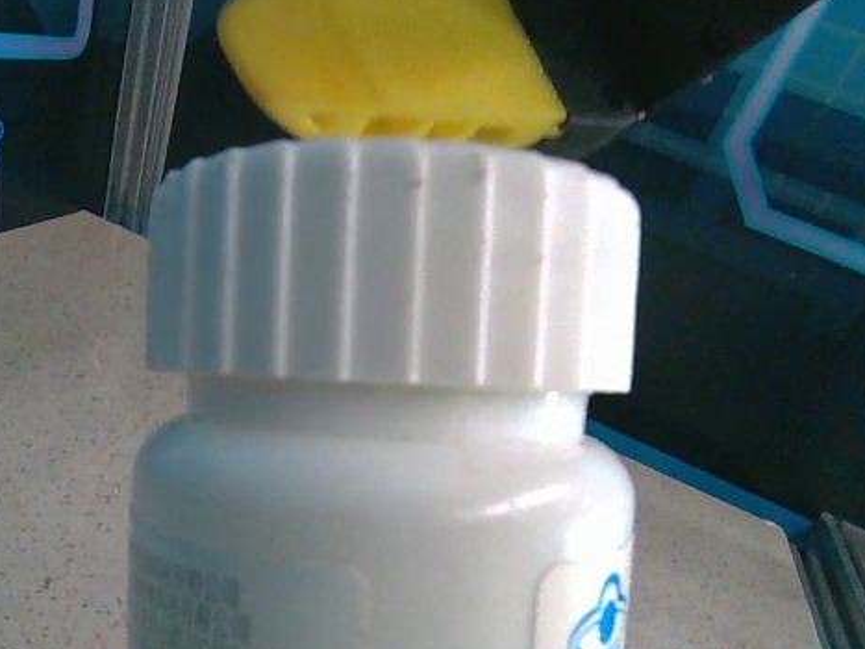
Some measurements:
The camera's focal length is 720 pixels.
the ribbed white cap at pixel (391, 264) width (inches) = 0.6
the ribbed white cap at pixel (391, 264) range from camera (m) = 0.044
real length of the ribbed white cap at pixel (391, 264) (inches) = 1.5
